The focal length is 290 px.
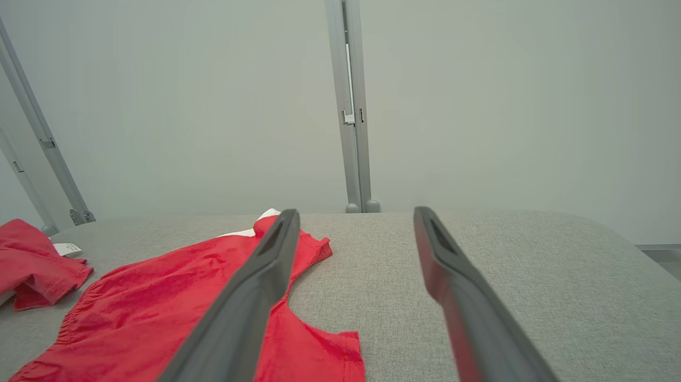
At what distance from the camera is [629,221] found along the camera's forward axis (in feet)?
2.379

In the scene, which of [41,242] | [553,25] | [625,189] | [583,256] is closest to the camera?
[583,256]

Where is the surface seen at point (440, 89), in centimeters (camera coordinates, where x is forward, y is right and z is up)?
(66.8, 23.6, 24.0)

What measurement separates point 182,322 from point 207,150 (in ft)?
2.065

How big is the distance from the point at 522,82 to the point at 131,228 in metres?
0.869

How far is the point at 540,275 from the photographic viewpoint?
31.3cm

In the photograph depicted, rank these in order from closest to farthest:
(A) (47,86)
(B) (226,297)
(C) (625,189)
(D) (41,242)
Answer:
1. (B) (226,297)
2. (D) (41,242)
3. (C) (625,189)
4. (A) (47,86)

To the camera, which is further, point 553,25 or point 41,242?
point 553,25

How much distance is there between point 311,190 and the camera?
0.812 m

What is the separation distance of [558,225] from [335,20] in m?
0.592

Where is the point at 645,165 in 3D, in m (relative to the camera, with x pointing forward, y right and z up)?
(0.662, 0.757, 0.064)

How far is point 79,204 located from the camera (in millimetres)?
962

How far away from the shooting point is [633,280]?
0.296m

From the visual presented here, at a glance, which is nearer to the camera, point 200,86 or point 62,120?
point 200,86

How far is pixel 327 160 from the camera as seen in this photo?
0.771 metres

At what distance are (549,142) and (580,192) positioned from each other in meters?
0.170

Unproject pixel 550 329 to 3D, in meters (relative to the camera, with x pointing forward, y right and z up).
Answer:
(0.249, 0.191, -0.126)

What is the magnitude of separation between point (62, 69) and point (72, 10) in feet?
0.544

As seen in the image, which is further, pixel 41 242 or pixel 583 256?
pixel 41 242

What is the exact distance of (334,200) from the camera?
815mm

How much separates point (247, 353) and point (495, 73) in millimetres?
748

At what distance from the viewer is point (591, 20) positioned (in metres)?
0.567

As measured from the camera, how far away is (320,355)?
23.6cm
